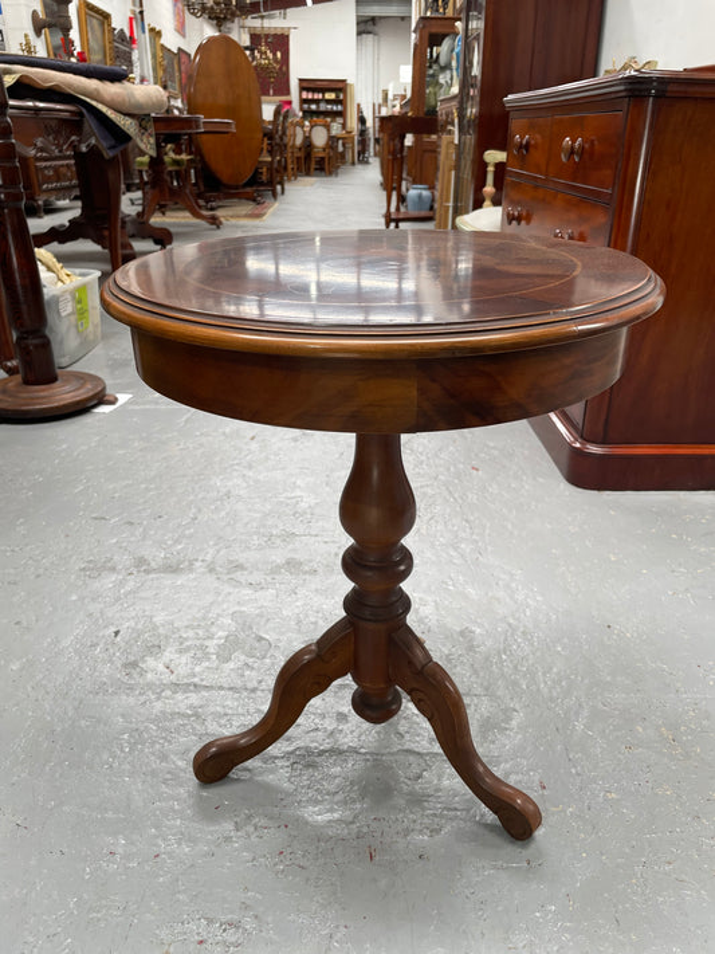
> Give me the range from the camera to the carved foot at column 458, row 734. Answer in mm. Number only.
1131
